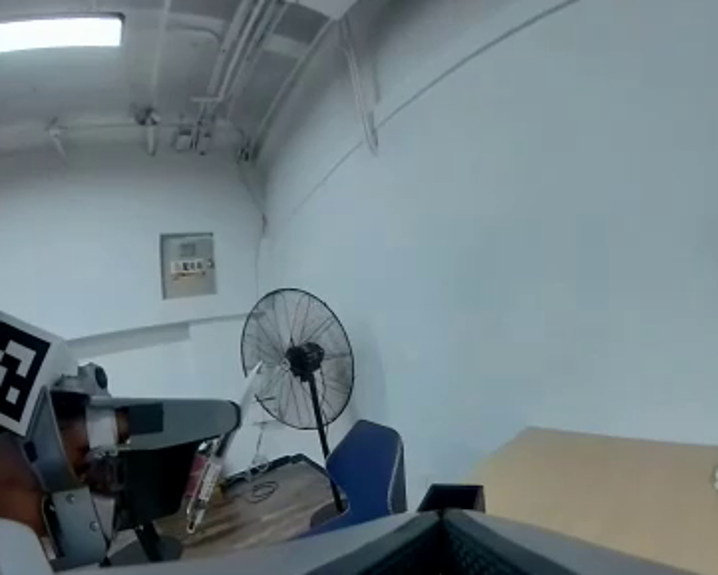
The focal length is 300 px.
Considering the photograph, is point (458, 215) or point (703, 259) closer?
point (703, 259)

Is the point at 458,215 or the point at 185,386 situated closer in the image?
the point at 458,215

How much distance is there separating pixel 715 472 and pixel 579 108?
3.361ft

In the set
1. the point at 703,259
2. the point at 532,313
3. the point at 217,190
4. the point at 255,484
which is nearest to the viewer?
the point at 703,259

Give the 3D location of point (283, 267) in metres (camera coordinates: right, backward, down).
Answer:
(-0.624, -2.612, -0.171)

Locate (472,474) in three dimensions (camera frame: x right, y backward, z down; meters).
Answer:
(0.263, -0.603, 0.456)

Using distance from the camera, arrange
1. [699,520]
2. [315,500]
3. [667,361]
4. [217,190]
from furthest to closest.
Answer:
1. [217,190]
2. [315,500]
3. [667,361]
4. [699,520]

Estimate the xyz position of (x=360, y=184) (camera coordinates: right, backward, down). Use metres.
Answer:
(-0.001, -1.643, -0.546)

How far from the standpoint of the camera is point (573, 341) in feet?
2.32

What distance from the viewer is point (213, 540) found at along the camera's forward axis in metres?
1.64

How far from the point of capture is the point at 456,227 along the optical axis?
43.33 inches

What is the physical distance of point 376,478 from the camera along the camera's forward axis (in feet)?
2.66

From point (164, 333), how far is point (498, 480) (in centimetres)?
287.5

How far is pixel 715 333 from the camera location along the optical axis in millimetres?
388

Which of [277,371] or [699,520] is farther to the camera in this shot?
[277,371]

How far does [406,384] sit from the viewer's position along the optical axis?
1336 millimetres

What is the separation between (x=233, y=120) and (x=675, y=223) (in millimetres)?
3138

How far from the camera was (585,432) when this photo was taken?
638 mm

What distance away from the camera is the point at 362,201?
5.325ft

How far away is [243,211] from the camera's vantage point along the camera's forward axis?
3069mm

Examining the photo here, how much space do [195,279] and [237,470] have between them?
183.1 centimetres

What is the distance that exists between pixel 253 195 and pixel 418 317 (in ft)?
8.24

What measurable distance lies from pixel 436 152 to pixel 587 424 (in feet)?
3.76
